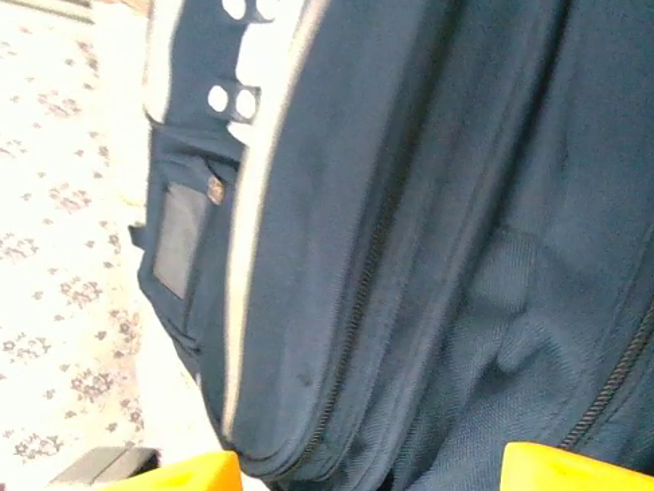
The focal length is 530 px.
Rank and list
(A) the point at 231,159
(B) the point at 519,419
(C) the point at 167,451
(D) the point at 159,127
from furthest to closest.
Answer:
(C) the point at 167,451
(D) the point at 159,127
(A) the point at 231,159
(B) the point at 519,419

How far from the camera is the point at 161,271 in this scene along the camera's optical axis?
1.381ft

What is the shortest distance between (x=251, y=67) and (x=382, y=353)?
0.235m

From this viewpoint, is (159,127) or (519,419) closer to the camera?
(519,419)

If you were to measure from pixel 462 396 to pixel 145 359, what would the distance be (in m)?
0.524

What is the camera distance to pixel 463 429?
156mm

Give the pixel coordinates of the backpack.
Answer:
(470, 219)

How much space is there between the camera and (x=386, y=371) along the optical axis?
160 millimetres

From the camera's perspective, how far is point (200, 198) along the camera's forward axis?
1.250ft

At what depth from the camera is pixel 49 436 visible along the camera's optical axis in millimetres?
620

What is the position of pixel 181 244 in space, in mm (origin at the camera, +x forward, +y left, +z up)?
(405, 109, 1)

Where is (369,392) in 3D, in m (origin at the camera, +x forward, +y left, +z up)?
(0.163, -0.014, -0.046)

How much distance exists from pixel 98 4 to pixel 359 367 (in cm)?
63.6

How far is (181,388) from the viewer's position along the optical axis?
1.795 ft

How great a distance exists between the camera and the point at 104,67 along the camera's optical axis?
25.18 inches

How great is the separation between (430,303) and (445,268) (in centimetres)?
1.1

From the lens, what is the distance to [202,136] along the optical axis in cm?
37.5

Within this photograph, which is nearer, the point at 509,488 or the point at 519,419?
the point at 509,488
